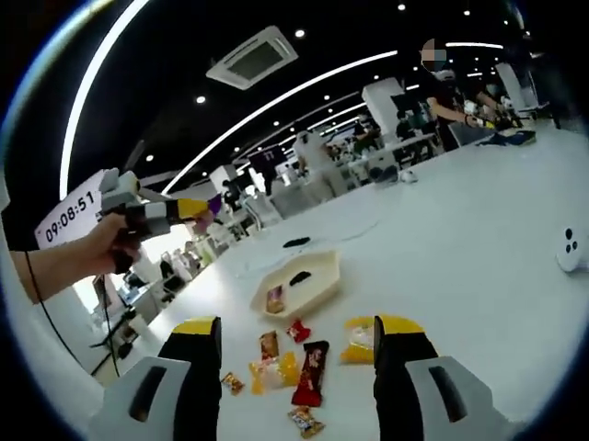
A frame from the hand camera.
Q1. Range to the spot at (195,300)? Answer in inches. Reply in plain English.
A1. The depth of the spot at (195,300) is 25 inches.

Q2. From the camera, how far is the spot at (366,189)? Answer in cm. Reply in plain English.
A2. The camera sees the spot at (366,189) at a depth of 94 centimetres.

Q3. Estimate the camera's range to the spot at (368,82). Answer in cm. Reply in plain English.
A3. Measured from the camera, the spot at (368,82) is 420 centimetres away.

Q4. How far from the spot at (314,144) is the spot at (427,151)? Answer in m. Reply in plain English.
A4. Straight-line distance, the spot at (427,151) to the spot at (314,144): 2.40 metres.

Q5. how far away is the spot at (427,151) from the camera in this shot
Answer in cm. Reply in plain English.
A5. The spot at (427,151) sits 290 centimetres from the camera.

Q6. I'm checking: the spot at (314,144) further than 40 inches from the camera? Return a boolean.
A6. True

